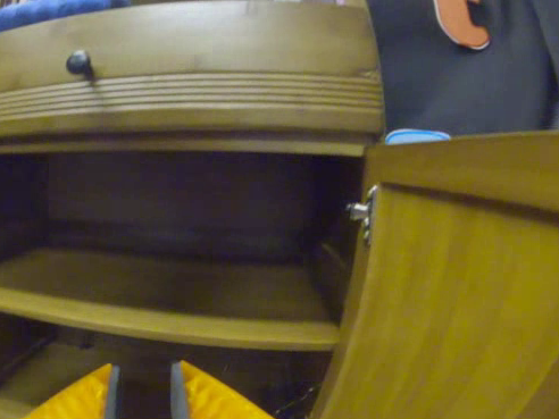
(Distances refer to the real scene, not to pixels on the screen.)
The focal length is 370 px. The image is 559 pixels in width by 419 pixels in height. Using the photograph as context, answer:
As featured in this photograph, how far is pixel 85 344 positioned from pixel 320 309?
0.522 meters

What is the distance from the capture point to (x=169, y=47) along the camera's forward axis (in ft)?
0.946

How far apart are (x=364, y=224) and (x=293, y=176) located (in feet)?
1.095

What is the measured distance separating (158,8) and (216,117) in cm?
13.8

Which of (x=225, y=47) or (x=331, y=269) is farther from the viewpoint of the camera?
(x=331, y=269)

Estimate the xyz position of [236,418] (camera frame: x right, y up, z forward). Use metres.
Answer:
(-0.007, -0.075, 0.099)

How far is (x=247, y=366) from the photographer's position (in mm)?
730

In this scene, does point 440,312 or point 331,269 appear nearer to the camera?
point 440,312

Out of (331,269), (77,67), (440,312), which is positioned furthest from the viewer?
(331,269)

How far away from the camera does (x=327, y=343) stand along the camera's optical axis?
14.28 inches

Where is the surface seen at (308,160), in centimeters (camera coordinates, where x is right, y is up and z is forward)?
(5.4, 9.6, 64.3)

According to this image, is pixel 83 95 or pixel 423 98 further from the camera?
pixel 423 98

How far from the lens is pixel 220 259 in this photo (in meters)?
0.621

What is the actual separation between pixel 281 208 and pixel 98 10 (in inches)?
18.07

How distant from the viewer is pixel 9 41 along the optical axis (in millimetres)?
268

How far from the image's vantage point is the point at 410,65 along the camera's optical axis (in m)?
0.715

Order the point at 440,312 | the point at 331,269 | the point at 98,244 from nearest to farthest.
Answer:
the point at 440,312 < the point at 331,269 < the point at 98,244

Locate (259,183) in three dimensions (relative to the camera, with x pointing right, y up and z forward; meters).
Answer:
(-0.034, 0.051, 0.641)

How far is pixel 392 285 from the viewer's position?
26.8 centimetres

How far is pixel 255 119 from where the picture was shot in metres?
0.300

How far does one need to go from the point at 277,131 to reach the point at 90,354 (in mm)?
639

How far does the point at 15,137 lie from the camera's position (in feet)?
0.943

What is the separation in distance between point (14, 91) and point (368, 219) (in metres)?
0.368
